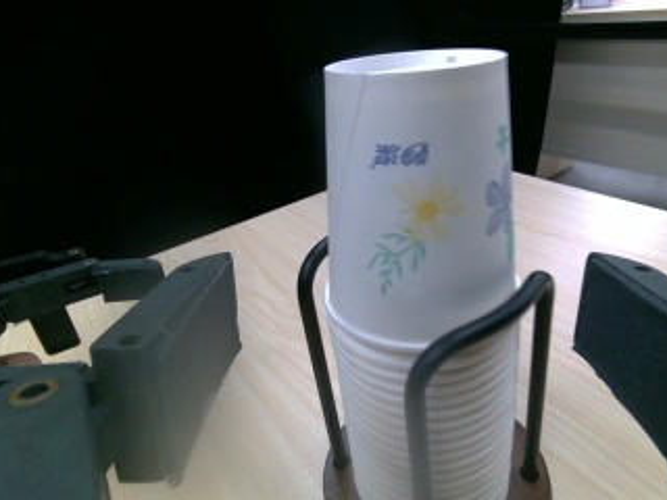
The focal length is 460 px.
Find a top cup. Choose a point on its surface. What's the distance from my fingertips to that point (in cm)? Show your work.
Where the fingertips would meet: pixel (402, 275), depth ≈ 11.2 cm
Top cup: pixel (420, 234), depth ≈ 12.7 cm
Ahead = object depth - fingertip depth = 12.7 - 11.2 = 1.5 cm
Right of the fingertips ≈ 0.6 cm
Down from the fingertips ≈ -1.1 cm
Straight-line distance = sqrt(ahead^2 + right^2 + down^2) = sqrt(1.5^2 + 0.6^2 + (-1.1)^2) = 2.0 cm
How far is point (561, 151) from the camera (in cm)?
166.6
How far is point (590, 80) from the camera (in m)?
1.479
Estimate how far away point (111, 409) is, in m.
0.065
